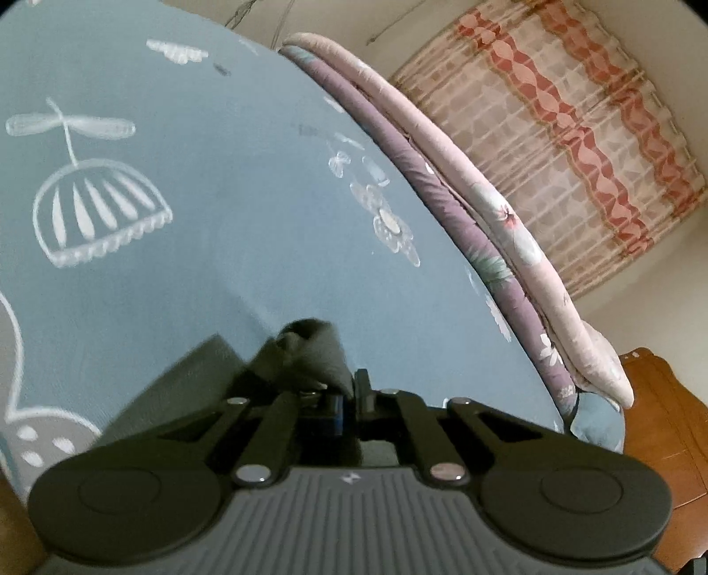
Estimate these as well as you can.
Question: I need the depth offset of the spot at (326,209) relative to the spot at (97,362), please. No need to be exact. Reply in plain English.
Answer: Depth difference is 271 mm.

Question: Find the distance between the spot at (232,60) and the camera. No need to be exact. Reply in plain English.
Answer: I'd say 473 mm.

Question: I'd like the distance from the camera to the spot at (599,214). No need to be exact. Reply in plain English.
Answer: That's 1934 mm.

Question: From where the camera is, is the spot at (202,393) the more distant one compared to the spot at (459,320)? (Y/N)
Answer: N

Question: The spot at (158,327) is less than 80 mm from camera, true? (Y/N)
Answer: N

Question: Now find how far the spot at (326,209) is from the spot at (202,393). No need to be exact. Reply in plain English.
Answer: They're about 289 mm apart.

